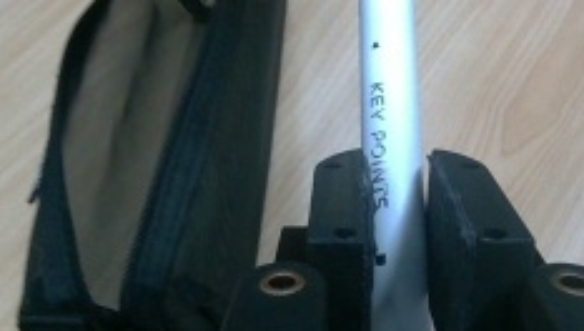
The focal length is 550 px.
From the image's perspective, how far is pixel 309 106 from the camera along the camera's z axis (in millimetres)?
272

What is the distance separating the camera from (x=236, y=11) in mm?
214

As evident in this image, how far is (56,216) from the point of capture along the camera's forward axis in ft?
0.578

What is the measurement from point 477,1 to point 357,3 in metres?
0.066

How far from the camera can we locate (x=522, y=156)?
0.237m

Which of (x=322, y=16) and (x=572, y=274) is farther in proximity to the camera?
(x=322, y=16)

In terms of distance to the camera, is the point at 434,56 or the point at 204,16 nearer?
the point at 434,56

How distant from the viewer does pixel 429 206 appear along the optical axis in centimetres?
9.8

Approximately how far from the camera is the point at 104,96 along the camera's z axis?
23.4 centimetres

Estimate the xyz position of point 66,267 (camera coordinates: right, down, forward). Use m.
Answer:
(-0.067, 0.030, 0.168)

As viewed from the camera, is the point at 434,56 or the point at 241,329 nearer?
the point at 241,329

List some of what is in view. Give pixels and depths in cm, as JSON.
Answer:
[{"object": "case", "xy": [154, 119], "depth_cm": 28.2}]

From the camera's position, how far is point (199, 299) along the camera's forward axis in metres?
0.170

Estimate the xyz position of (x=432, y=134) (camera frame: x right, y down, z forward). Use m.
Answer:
(0.066, -0.015, 0.251)

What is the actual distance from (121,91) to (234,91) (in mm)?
77

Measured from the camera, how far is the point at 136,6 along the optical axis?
0.845ft

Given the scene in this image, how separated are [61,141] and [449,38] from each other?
0.633 feet
